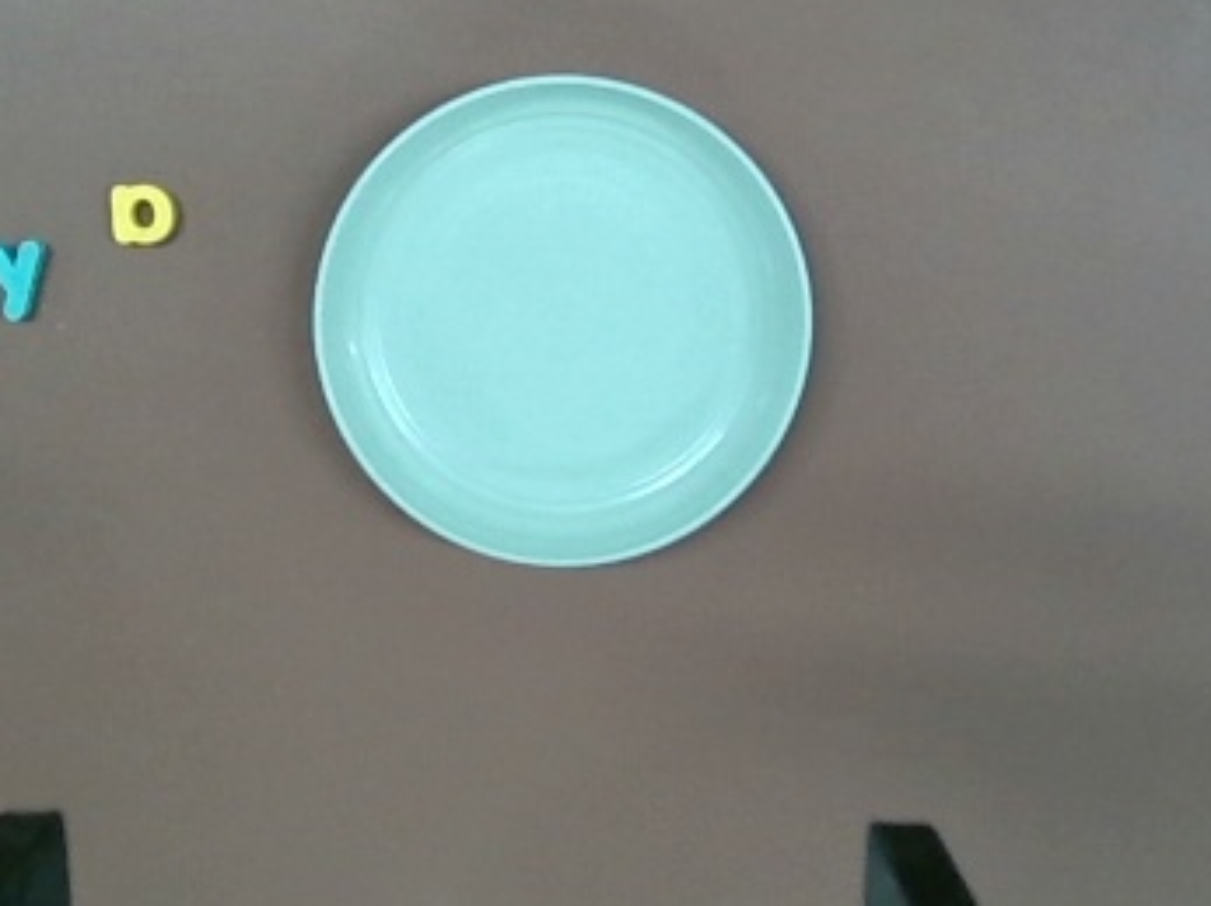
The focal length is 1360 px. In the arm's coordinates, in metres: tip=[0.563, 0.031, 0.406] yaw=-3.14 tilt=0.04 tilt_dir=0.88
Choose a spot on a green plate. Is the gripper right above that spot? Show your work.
Green plate: at (561, 320)
Spot straight below the gripper: (558, 359)
Error right in the image ≈ 0.002 m
Error up in the image ≈ 0.016 m
Image right, in the arm's axes = (cos(yaw), sin(yaw)) = (cos(-3.14), sin(-3.14)) = (-1.000, -0.002)
Image up, in the arm's axes = (-sin(yaw), cos(yaw)) = (0.002, -1.000)
Move = error right × image right + error up × image up = 0.002 × (-1.000, -0.002) + 0.016 × (0.002, -1.000) = (-0.002, -0.016) m
Goal = tip + move = (0.563, 0.031) + (-0.002, -0.016) = (0.561, 0.015) m
Length of the move = √((-0.002)² + (-0.016)²) = 0.016 m
Lined up (within 0.02 m)? 0.016 < 0.02, so yes
